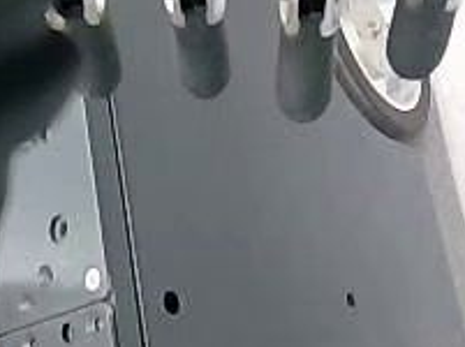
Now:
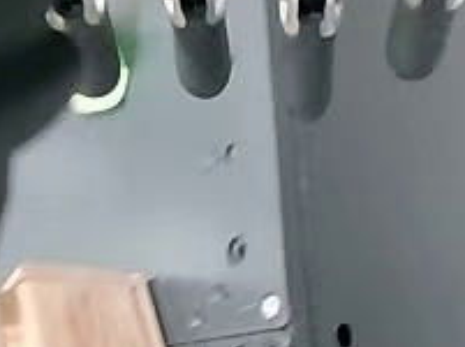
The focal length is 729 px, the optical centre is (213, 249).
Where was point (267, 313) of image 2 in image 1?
[90, 287]
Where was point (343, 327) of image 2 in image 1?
[170, 294]
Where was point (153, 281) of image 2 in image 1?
out of view
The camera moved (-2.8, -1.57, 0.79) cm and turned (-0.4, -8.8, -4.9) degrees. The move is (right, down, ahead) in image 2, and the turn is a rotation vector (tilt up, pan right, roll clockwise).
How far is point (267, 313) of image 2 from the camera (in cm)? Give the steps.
In image 1: (90, 287)
Lens distortion: small
Corrected for the turn = (90, 287) rotated by (0.4, 8.8, 4.9) degrees = (200, 276)
Parallax in x = 200 - 267 = -67 px
Pixels from centre = 200 - 213 = -13 px
Depth = (focal length * move right - pixels from centre * move ahead) / parallax = (729 * (-2.8) - (-13) * 0.79) / (-67) = (-2041.2 - (-10.27)) / (-67) = -2030.93 / (-67) = 30.3 cm
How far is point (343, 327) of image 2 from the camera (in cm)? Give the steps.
In image 1: (170, 294)
Lens distortion: small
Corrected for the turn = (170, 294) rotated by (0.4, 8.8, 4.9) degrees = (279, 290)
Parallax in x = 279 - 343 = -64 px
Pixels from centre = 279 - 213 = 66 px
Depth = (focal length * move right - pixels from centre * move ahead) / parallax = (729 * (-2.8) - 66 * 0.79) / (-64) = (-2041.2 - 52.14) / (-64) = -2093.34 / (-64) = 32.7 cm
